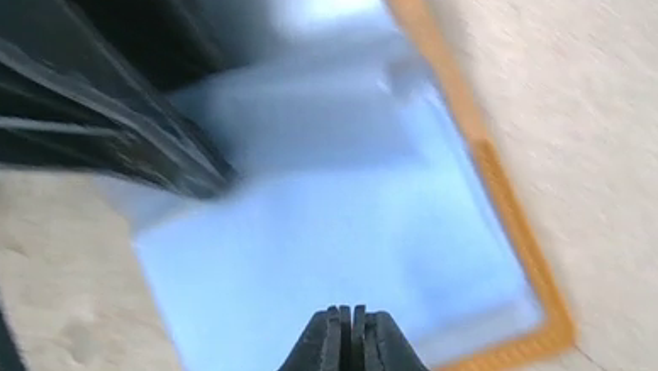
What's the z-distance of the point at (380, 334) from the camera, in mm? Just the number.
120
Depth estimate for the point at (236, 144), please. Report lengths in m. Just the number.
0.184
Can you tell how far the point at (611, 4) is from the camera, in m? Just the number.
0.175
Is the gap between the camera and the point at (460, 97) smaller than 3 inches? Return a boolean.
false
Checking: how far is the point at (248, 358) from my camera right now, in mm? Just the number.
199
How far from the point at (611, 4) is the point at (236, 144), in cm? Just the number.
9.8
